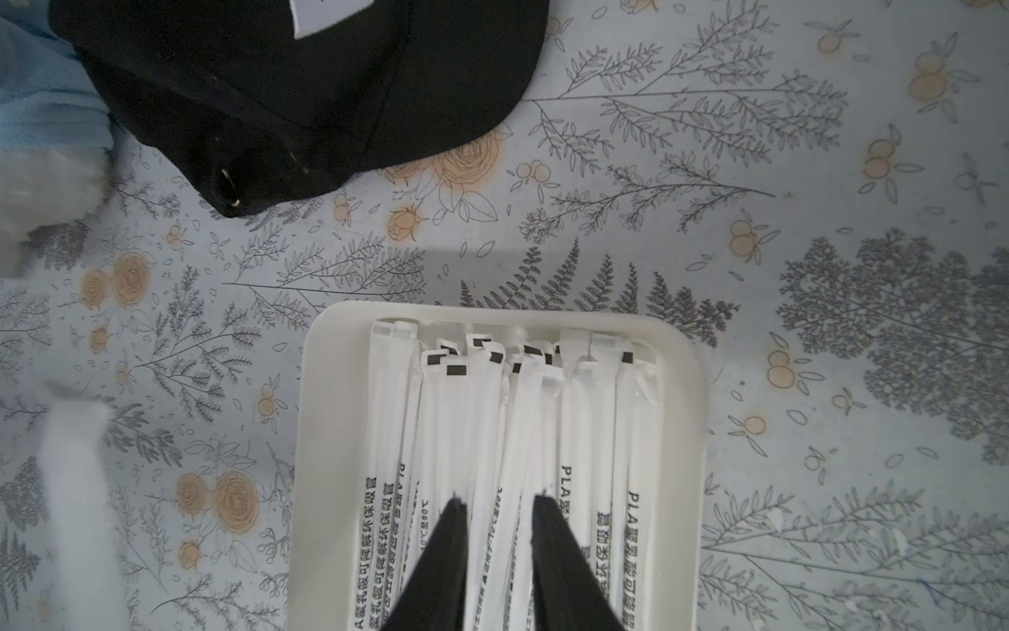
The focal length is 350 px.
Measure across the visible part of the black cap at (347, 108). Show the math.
Real size ~ 22.6 cm
Edges: (110, 108), (512, 108)
Size in pixels = 512 - 110 = 402 px
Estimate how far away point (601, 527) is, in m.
0.174
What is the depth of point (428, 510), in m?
0.190
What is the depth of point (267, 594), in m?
0.230
